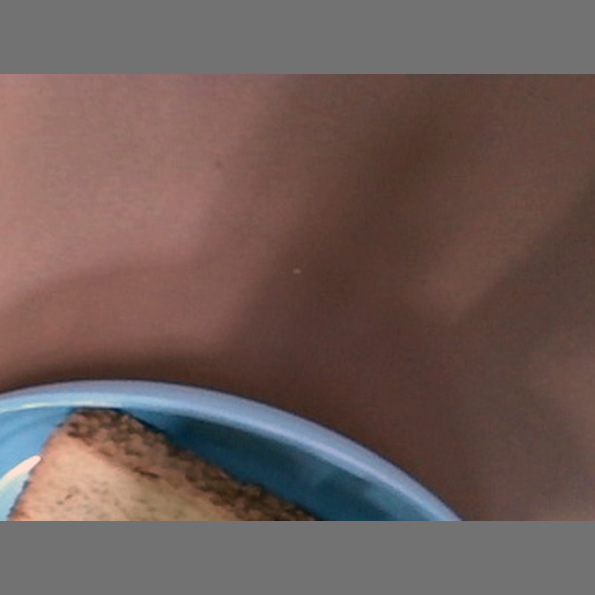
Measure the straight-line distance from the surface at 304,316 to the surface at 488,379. 4.2 cm
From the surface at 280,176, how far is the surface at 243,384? 5.2 cm
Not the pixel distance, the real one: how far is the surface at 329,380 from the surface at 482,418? 3.6 cm
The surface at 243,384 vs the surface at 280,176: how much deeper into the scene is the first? 2.5 cm
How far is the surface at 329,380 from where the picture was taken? 16.8 cm
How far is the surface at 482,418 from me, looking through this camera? 16.8 cm
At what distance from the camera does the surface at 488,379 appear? 16.2 cm
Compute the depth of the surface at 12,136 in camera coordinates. 14.8 cm
